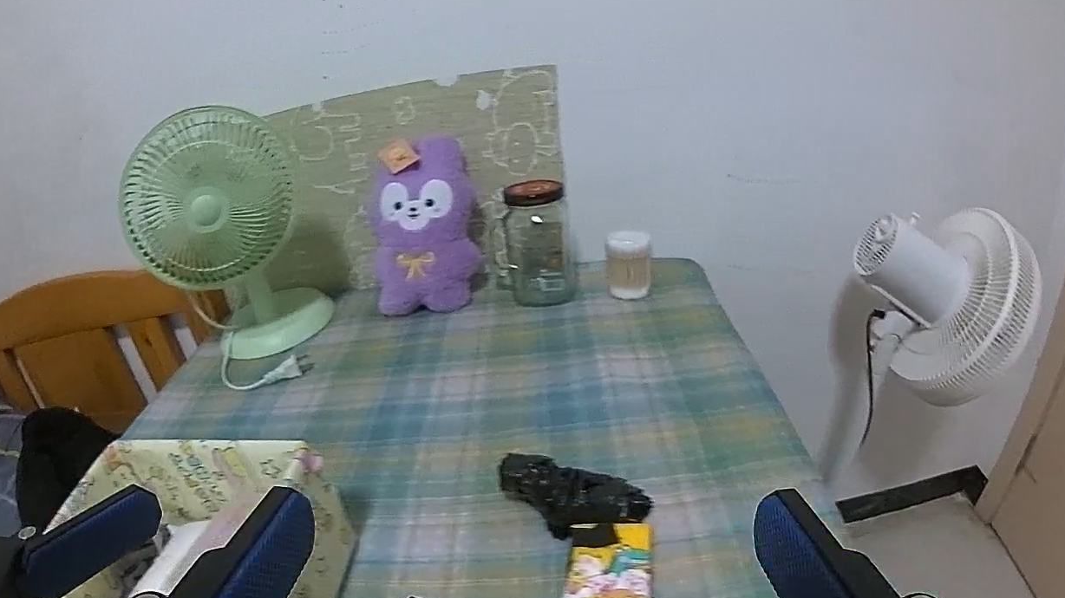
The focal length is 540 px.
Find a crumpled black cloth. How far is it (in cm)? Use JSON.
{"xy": [571, 494], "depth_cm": 34.9}
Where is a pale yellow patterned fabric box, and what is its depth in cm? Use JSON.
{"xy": [208, 473], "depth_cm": 32.3}
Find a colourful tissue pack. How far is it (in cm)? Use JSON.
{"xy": [612, 579], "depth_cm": 28.7}
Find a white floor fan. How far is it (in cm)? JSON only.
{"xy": [938, 302], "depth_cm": 55.1}
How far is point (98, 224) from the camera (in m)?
0.687
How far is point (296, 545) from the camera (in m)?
0.100
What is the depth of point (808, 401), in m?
0.876
